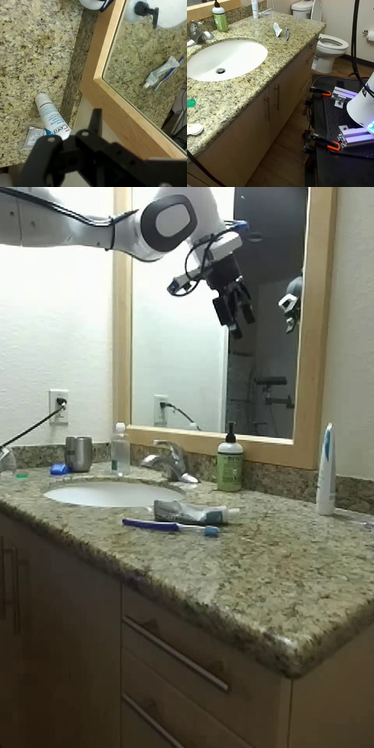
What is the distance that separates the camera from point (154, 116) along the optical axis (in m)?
0.841

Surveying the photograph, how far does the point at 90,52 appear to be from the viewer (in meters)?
0.448

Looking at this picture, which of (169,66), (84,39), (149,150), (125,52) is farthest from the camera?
(169,66)

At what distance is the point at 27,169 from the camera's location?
0.090 m

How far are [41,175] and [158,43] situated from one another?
0.634 meters

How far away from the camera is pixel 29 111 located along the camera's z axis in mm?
572

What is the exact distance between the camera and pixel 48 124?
0.456 metres

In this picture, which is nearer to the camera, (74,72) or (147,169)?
(147,169)

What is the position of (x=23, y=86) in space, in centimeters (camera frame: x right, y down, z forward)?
(-17.8, -1.8, 52.6)

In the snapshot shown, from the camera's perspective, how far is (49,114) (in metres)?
0.476

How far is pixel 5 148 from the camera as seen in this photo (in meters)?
0.602

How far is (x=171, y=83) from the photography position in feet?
2.540

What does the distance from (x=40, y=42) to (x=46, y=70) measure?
0.074 metres

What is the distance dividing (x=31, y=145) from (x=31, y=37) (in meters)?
0.340

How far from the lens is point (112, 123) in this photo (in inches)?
14.21

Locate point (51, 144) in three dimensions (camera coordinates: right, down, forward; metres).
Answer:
(-0.022, 0.027, 0.106)

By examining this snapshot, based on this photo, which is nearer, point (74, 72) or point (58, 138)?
point (58, 138)

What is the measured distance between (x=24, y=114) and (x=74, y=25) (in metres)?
0.285

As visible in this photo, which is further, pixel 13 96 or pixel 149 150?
pixel 13 96

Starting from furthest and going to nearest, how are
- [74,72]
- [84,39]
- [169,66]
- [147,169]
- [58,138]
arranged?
[169,66] → [74,72] → [84,39] → [58,138] → [147,169]

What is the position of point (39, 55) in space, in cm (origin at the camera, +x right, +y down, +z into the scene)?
(-13.4, -9.5, 50.1)

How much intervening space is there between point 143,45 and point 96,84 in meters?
0.278

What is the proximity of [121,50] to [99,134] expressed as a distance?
48.3cm
